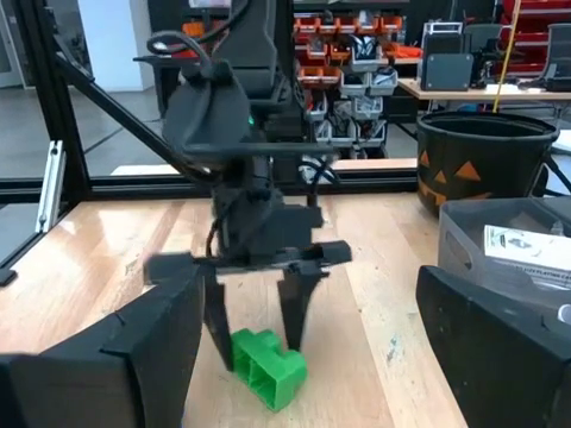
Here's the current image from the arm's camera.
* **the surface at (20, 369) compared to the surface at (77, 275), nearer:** surface at (20, 369)
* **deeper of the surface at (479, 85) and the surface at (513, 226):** surface at (479, 85)
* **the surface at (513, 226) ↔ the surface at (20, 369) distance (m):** 0.480
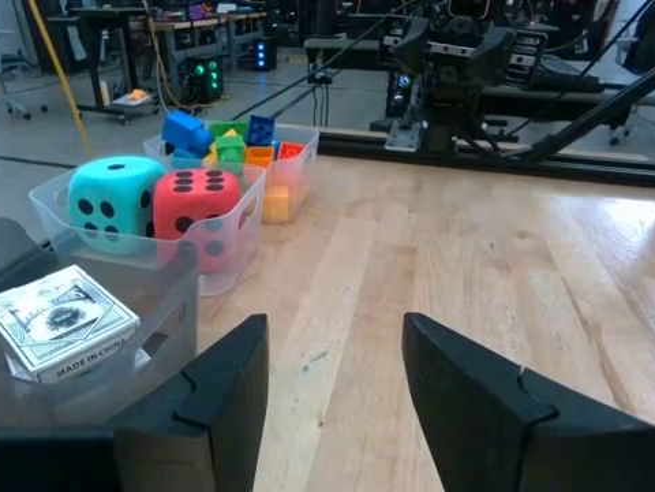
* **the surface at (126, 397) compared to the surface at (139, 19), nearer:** surface at (126, 397)
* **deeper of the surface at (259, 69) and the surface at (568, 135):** surface at (259, 69)
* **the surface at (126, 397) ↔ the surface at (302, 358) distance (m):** 0.138
